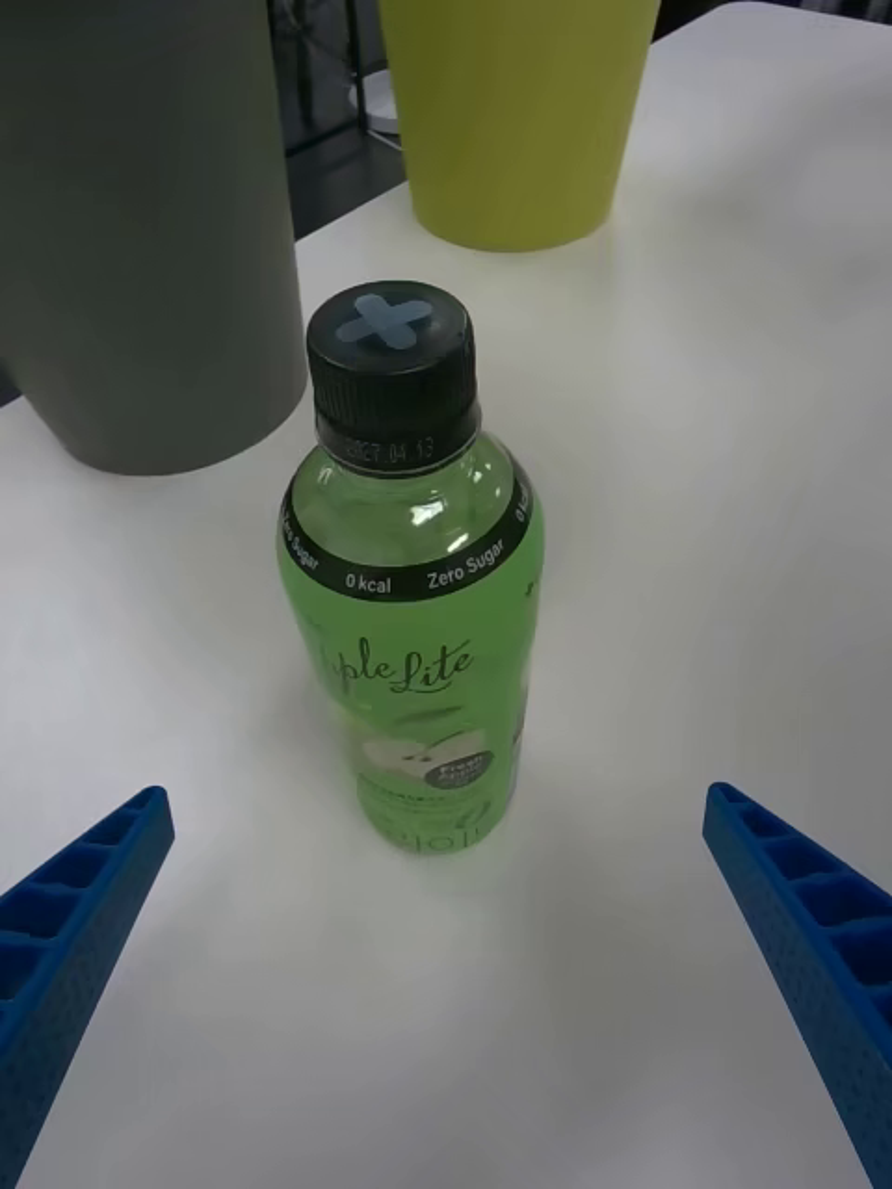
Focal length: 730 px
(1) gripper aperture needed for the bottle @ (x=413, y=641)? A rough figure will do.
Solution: ~2 in
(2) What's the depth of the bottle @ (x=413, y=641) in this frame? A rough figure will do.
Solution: ~6 in
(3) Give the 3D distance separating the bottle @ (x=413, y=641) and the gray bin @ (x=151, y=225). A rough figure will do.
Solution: ~10 in
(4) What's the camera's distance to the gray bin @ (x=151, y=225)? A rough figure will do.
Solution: ~12 in
